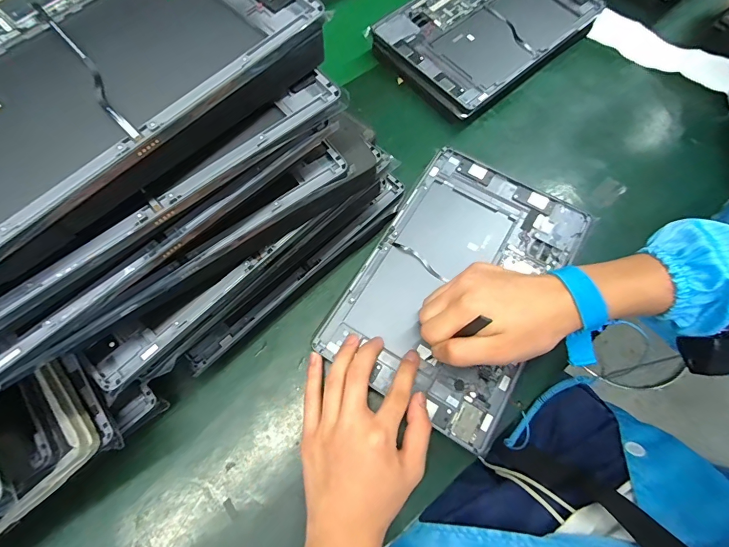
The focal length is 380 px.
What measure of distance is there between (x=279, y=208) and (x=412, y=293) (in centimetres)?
16.4

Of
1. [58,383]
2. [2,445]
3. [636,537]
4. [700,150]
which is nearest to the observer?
[2,445]

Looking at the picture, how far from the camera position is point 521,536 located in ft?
1.279

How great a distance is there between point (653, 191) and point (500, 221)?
18.3 cm

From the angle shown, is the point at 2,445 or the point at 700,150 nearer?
the point at 2,445

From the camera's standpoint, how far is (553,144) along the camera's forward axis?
43.4 cm

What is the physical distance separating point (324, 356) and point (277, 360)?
0.153 ft

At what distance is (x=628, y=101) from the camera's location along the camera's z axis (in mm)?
458

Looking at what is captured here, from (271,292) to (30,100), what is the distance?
20.1cm

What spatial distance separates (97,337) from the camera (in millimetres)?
252

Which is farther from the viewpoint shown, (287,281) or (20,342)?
(287,281)

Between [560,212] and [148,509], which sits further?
[560,212]

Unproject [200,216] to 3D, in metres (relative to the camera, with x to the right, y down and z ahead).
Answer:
(-0.097, -0.034, 0.223)

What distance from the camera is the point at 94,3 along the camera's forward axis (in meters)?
0.215

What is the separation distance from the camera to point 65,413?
0.264 metres

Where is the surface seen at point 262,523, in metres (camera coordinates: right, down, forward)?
(-0.081, 0.200, 0.301)

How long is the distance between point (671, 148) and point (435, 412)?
403 millimetres

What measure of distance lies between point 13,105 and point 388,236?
0.905ft

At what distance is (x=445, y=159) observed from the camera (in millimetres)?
403

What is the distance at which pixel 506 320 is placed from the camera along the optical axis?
10.64 inches

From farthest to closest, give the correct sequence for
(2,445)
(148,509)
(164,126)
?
(148,509) → (2,445) → (164,126)

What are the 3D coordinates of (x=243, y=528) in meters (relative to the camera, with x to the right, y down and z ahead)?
(-0.097, 0.203, 0.300)

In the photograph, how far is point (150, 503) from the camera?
305 mm
